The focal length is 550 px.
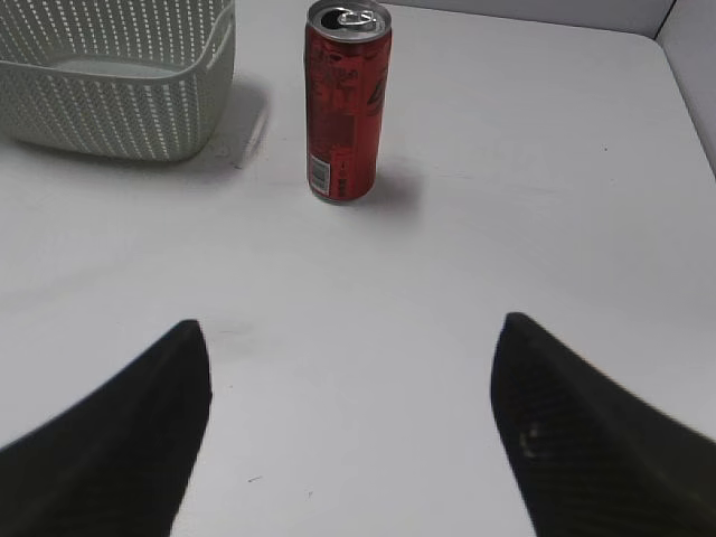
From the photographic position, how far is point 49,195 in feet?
1.362

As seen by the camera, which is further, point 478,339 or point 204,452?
point 478,339

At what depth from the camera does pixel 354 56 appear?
12.71 inches

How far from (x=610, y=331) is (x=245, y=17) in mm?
477

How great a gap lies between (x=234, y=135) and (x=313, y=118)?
0.125 metres

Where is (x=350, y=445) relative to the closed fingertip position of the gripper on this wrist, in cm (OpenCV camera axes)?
(-0.4, 8.2, 17.9)

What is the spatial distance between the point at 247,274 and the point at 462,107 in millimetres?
259

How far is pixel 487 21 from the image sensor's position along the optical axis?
1.981 ft

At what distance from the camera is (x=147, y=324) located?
0.345 metres

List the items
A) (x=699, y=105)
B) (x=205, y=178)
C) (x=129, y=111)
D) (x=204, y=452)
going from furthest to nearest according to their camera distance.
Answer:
(x=699, y=105), (x=205, y=178), (x=129, y=111), (x=204, y=452)

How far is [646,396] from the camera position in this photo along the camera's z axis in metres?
0.325

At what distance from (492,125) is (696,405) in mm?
270

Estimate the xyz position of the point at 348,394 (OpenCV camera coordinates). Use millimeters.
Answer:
(-7, 85, 319)

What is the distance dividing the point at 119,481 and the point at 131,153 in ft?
1.274

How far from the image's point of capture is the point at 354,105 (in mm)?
349

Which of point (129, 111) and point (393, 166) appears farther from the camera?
point (393, 166)

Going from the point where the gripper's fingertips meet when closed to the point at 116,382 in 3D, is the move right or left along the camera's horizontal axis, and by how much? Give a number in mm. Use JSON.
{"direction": "left", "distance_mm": 39}

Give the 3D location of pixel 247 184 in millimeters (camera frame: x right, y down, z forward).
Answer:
(-88, -50, 430)

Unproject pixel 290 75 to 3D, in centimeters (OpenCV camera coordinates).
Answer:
(-6.7, -16.5, 52.7)

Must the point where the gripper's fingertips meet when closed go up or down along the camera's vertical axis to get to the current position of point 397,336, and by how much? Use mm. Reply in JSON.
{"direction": "down", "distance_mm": 30}

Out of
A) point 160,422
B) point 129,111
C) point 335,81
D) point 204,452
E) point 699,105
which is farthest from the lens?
point 699,105

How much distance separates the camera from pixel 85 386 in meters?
0.318

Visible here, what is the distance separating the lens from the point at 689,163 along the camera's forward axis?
46.2cm

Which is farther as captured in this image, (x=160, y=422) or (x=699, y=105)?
(x=699, y=105)

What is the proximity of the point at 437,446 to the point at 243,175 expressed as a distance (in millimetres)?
254

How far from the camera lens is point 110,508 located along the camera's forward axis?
7.3cm

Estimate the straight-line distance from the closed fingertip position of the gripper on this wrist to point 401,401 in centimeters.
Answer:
20.8
